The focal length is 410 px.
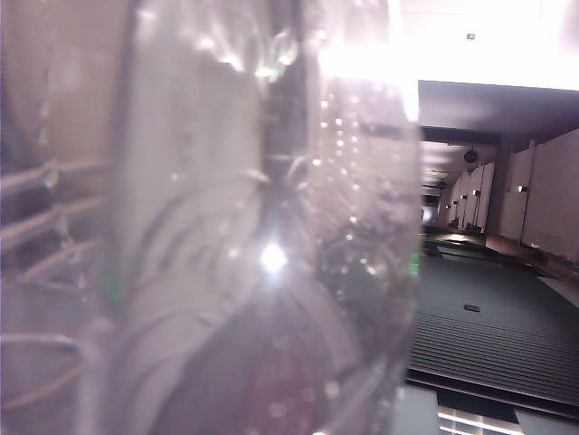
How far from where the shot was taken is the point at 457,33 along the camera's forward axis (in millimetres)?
4420

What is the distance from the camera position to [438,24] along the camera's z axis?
4486 mm

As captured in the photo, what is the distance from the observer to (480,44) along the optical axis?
434.6 centimetres

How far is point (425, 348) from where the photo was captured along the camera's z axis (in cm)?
208.2

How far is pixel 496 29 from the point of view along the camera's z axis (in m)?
4.309
